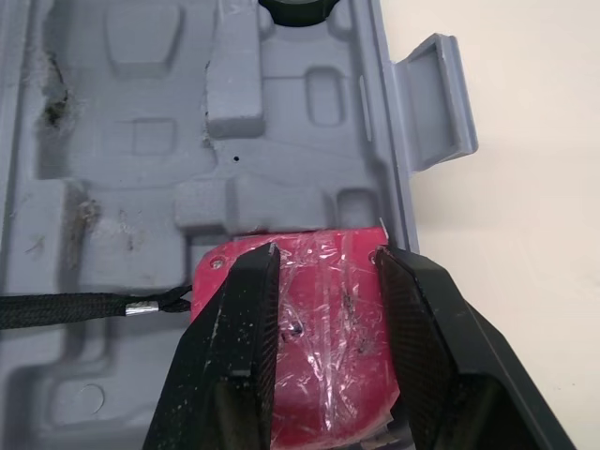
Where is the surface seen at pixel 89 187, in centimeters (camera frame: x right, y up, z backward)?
(-6.8, 1.2, -11.9)

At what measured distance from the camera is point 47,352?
0.343 feet

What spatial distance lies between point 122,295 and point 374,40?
0.399 feet

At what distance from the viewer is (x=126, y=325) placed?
0.11 meters

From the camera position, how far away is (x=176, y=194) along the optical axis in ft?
0.38

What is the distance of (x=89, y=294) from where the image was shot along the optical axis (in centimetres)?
10.4

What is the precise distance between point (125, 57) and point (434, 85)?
4.17 inches

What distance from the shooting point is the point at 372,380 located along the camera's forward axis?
0.09m

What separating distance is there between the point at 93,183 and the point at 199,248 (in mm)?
41

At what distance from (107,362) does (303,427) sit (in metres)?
0.06

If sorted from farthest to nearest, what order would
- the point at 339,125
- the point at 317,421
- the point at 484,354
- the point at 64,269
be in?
1. the point at 339,125
2. the point at 64,269
3. the point at 317,421
4. the point at 484,354

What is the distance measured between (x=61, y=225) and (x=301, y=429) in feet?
0.29

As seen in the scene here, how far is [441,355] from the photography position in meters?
0.06

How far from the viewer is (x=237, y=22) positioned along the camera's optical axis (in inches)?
5.16

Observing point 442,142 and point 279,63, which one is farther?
point 279,63

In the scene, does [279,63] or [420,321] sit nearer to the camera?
[420,321]

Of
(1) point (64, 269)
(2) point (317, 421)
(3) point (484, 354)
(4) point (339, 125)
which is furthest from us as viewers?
(4) point (339, 125)

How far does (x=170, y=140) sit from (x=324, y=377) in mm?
90

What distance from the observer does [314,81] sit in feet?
0.43

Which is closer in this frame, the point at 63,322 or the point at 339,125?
the point at 63,322

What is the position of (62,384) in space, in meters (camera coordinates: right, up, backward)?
(-0.068, -0.046, -0.106)

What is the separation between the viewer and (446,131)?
0.353ft

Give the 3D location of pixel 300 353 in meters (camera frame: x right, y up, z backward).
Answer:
(0.001, -0.032, -0.094)
